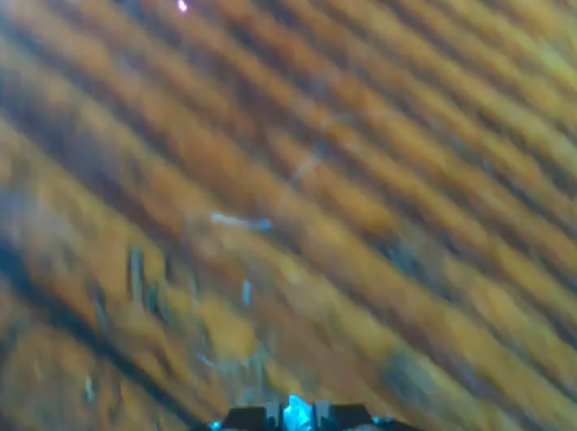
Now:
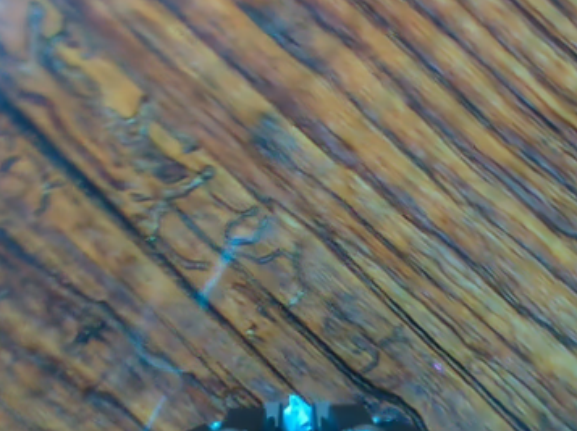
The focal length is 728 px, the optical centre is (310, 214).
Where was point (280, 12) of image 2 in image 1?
[412, 244]
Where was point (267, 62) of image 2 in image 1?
[399, 299]
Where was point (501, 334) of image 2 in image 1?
out of view
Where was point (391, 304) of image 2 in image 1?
out of view
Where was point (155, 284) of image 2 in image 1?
out of view
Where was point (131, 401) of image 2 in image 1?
out of view
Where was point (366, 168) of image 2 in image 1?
[515, 412]
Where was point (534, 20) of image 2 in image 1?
out of view
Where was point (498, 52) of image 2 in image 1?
out of view
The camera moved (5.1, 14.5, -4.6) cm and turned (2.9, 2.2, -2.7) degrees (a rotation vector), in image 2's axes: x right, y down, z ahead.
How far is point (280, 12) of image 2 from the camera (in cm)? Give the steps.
In image 1: (412, 244)
Lens distortion: small
With the camera's turn undone = (412, 244) rotated by (-2.9, -2.2, 2.7) degrees = (382, 285)
Disparity in y = 285 − 12 = 273 px
Pixels from centre = 285 − 214 = 71 px
Depth = (focal length × move down − pixels from centre × move ahead) ÷ disparity = (728 × 14.5 − 71 × (-4.6)) ÷ 273 = (10556 − (-326.6)) ÷ 273 = 10882.6 ÷ 273 = 39.9 cm
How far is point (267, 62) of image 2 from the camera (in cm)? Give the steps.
In image 1: (399, 299)
Lens distortion: small
With the camera's turn undone = (399, 299) rotated by (-2.9, -2.2, 2.7) degrees = (366, 340)
Disparity in y = 340 − 62 = 278 px
Pixels from centre = 340 − 214 = 126 px
Depth = (focal length × move down − pixels from centre × move ahead) ÷ disparity = (728 × 14.5 − 126 × (-4.6)) ÷ 278 = (10556 − (-579.6)) ÷ 278 = 11135.6 ÷ 278 = 40.1 cm
